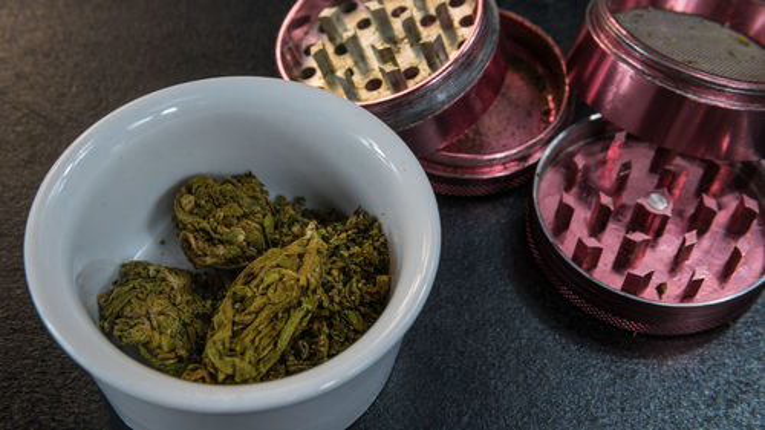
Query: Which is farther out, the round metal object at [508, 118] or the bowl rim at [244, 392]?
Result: The round metal object
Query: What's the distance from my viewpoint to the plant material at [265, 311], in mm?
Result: 197 mm
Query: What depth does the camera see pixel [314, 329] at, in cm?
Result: 20 cm
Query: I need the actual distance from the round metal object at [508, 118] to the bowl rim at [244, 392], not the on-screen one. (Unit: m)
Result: 0.13 m
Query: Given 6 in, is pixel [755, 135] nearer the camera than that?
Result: No
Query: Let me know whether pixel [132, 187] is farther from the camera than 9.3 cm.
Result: Yes
